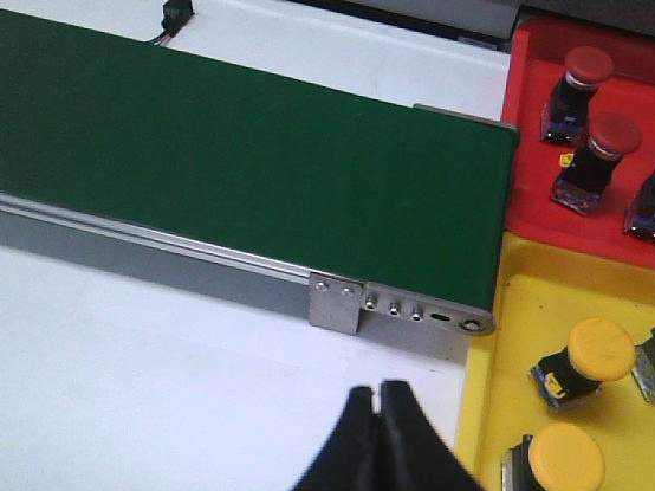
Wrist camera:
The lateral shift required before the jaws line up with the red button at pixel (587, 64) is 15.7 centimetres to the right.
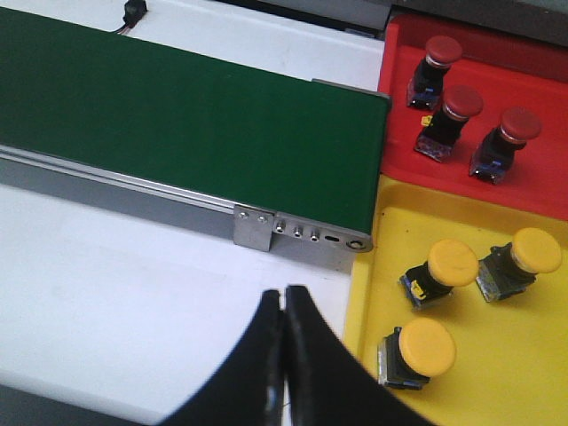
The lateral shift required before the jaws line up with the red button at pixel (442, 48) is 15.9 centimetres to the right.
